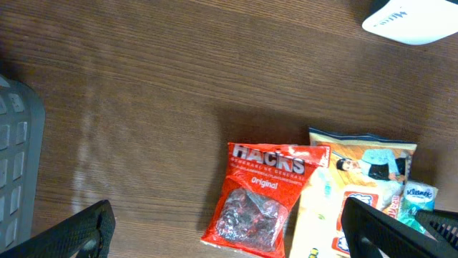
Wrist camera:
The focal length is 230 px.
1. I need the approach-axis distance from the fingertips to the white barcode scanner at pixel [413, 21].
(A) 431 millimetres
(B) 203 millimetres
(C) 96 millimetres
(B)
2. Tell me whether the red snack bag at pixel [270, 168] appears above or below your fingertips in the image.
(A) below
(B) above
(B)
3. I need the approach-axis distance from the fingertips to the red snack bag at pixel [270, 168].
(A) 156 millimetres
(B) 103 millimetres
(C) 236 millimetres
(A)
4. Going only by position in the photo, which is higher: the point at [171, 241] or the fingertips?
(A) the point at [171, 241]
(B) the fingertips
(B)
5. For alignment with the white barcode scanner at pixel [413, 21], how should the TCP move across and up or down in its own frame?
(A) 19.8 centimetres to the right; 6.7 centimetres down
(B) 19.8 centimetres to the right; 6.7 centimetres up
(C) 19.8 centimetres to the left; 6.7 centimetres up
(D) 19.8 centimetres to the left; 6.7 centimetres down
(B)
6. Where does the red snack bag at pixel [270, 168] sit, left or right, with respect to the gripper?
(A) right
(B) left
(A)
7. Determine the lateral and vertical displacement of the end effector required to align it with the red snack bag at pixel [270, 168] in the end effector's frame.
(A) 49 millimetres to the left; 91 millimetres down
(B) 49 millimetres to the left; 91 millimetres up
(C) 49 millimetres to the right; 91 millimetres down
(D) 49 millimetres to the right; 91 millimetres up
(C)
